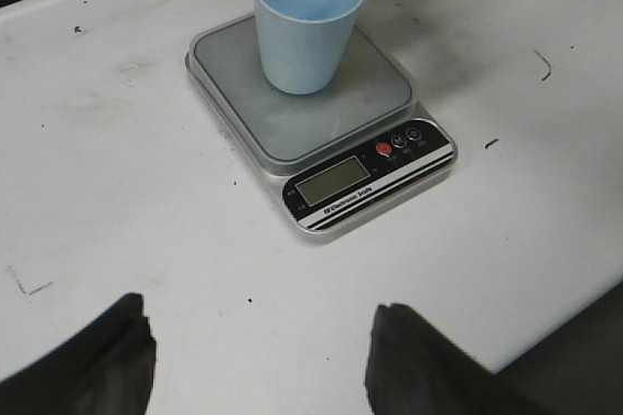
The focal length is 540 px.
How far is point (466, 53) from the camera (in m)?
0.494
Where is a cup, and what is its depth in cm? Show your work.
Pixel: (325, 0)
Endpoints: (257, 34), (350, 34)
Apparent size = 350 - 257 = 93 px
Real size ≈ 6.4 cm
Depth = focal length · real size / apparent size = 540 · 6.4 / 93 = 37.2 cm
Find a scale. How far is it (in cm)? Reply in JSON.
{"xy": [342, 152], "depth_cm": 41.0}
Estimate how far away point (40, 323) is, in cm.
36.0
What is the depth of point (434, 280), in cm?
38.6
